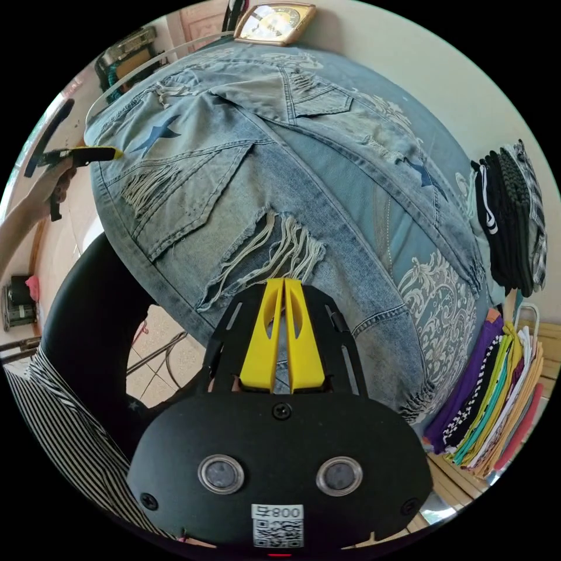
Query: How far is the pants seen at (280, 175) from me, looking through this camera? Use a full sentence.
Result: The estimated depth of the pants seen at (280, 175) from the camera is 209 mm.
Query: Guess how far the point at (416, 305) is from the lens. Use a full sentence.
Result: The photo places the point at (416, 305) at a depth of 235 mm.
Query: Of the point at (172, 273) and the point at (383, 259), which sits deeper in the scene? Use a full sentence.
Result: Comparing the point at (172, 273) with the point at (383, 259), the object at greater depth is the point at (383, 259).
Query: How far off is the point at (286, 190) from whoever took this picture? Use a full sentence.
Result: From the lens, the point at (286, 190) is about 210 mm away.
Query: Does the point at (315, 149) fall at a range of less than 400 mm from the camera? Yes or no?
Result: yes
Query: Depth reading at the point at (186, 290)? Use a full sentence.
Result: By my estimate, the point at (186, 290) is 196 mm from the camera.
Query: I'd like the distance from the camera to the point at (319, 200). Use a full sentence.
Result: The distance from the camera to the point at (319, 200) is 210 mm.
